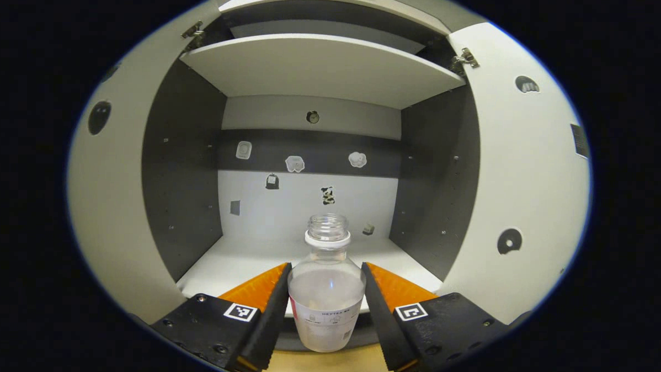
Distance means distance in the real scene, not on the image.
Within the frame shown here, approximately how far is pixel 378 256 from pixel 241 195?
37.6 cm

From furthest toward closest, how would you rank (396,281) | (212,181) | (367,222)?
(367,222) → (212,181) → (396,281)

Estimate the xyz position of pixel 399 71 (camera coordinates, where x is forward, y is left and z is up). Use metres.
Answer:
(0.233, -0.124, 0.231)

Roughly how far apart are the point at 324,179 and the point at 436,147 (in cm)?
27.7

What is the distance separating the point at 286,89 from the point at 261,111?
87 millimetres

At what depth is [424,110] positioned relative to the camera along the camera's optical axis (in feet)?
1.113

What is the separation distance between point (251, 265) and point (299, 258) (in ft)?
0.360

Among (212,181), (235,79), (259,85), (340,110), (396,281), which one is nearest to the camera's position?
(396,281)

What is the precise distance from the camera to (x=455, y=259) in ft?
0.718

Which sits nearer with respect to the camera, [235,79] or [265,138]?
[235,79]

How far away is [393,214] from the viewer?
0.482m

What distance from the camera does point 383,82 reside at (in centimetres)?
29.1

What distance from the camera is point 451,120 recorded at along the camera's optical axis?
258 millimetres

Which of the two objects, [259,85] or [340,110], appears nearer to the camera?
[259,85]

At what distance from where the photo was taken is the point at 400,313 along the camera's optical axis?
60 millimetres

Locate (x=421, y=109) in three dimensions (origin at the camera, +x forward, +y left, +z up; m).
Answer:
(0.353, -0.223, 0.214)

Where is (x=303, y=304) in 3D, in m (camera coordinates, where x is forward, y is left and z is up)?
(0.097, 0.019, -0.095)

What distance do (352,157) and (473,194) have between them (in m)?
0.301

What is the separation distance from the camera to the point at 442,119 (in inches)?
11.09

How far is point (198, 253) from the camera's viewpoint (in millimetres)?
266

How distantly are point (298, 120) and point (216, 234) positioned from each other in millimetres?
392

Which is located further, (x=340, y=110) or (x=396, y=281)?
(x=340, y=110)

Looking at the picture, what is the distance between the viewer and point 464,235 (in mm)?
214
